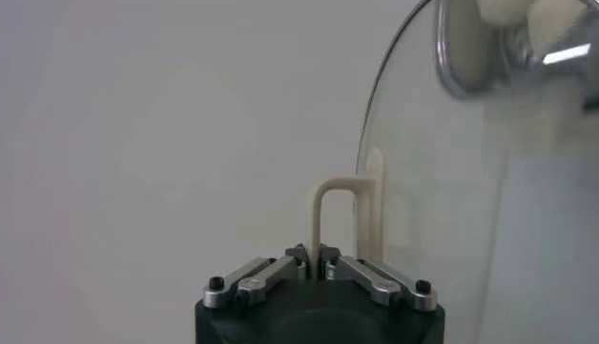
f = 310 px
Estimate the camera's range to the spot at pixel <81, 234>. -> ~610 millimeters
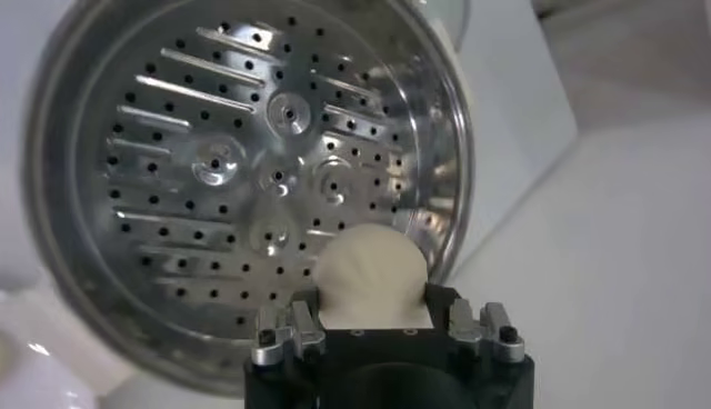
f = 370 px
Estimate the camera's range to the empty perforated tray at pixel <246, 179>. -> ~296 millimeters
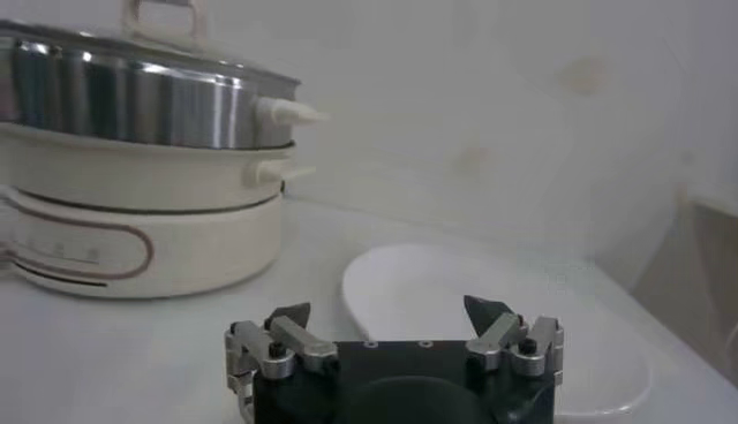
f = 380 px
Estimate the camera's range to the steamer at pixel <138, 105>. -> ~290 millimeters
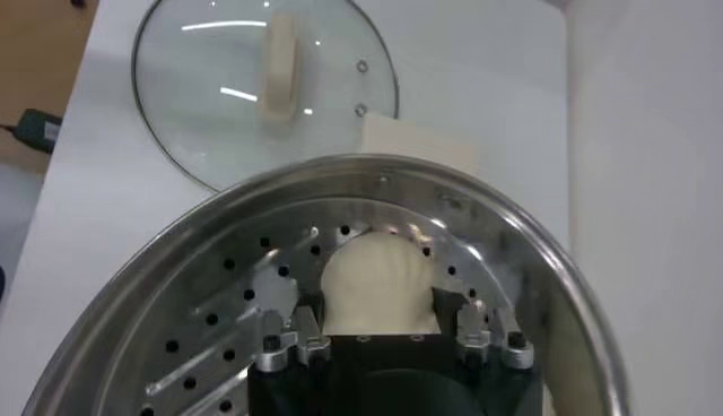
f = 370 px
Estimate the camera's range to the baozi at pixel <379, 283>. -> ~220 millimeters
